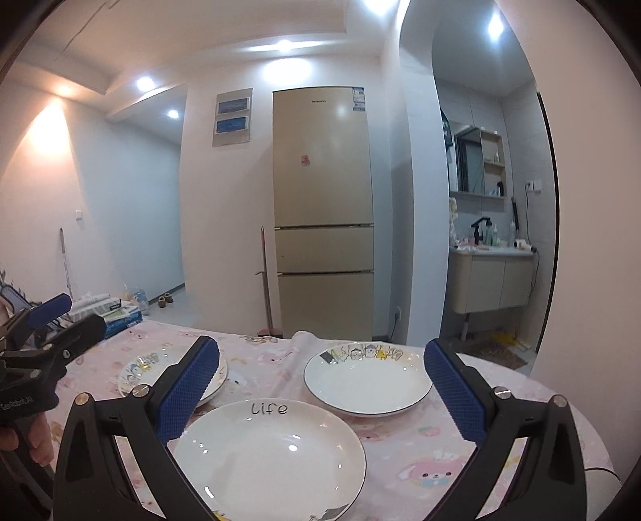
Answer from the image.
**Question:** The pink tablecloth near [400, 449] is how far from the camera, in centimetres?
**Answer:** 22.2cm

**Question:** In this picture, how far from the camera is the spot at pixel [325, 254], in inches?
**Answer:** 50.7in

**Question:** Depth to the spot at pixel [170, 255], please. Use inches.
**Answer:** 129.0in

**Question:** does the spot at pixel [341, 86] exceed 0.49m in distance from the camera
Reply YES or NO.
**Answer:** YES

